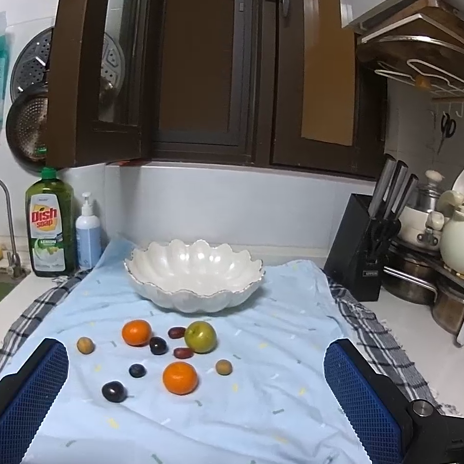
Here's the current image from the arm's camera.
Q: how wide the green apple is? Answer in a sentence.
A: The real-world width of the green apple is close to 4.8 cm.
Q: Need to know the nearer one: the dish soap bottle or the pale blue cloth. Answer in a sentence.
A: Between the pale blue cloth and the dish soap bottle, the nearer to the camera turns out to be the pale blue cloth.
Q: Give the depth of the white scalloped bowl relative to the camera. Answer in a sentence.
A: The white scalloped bowl sits 71.0 cm from the camera.
